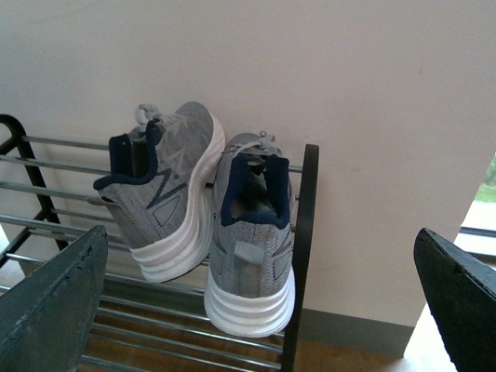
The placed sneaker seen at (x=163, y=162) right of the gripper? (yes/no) no
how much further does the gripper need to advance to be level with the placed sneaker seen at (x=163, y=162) 23.0 cm
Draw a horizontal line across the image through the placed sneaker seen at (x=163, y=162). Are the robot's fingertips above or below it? below
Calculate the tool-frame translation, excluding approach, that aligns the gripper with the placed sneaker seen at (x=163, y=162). left: 7.4 cm; down: 11.5 cm
